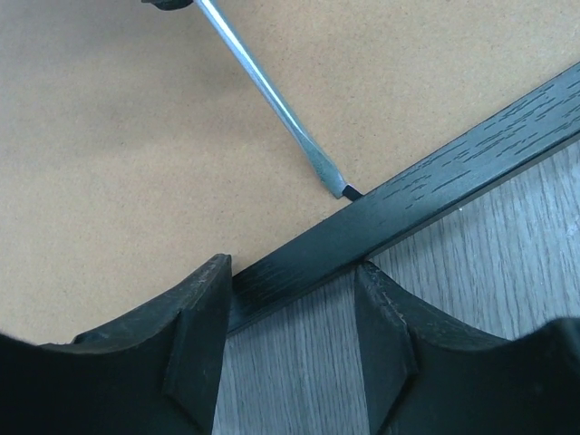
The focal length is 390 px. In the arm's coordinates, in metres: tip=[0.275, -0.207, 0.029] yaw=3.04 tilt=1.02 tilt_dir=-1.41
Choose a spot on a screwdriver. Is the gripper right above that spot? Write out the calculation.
Screwdriver: at (322, 162)
Where the gripper would land: (292, 266)
Error right in the image ≈ 0.014 m
Error up in the image ≈ 0.038 m
Image right, in the arm's axes = (cos(yaw), sin(yaw)) = (cos(3.04), sin(3.04)) = (-0.995, 0.101)
Image up, in the arm's axes = (-sin(yaw), cos(yaw)) = (-0.101, -0.995)
Move = error right × image right + error up × image up = 0.014 × (-0.995, 0.101) + 0.038 × (-0.101, -0.995) = (-0.018, -0.036) m
New position = tip + move = (0.275, -0.207) + (-0.018, -0.036) = (0.257, -0.243) m
Distance to move = √((-0.018)² + (-0.036)²) = 0.040 m
Lined up (within 0.02 m)? 0.040 ≥ 0.02, so no
